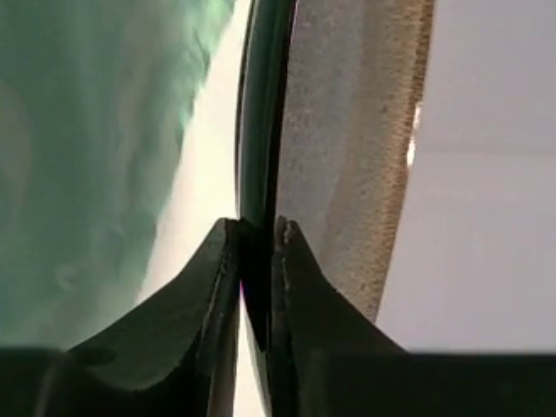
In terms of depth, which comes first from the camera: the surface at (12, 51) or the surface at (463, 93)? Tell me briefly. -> The surface at (12, 51) is in front.
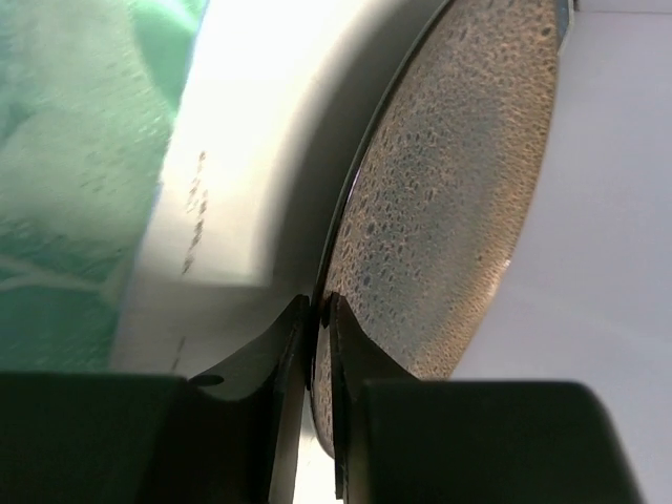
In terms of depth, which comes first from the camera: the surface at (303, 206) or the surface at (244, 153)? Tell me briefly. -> The surface at (244, 153) is in front.
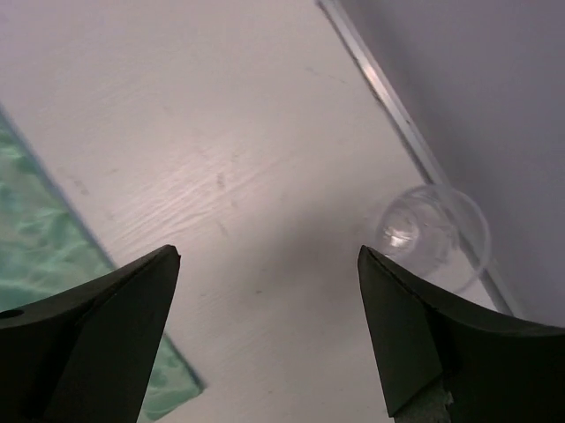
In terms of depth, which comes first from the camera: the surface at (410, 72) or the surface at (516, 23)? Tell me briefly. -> The surface at (516, 23) is in front.
